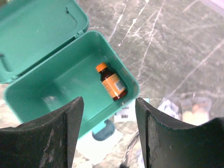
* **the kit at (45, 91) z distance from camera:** 37 cm
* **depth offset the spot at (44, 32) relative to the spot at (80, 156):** -7 cm
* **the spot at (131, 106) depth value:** 38 cm
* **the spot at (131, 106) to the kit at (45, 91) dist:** 24 cm
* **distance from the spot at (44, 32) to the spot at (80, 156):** 32 cm
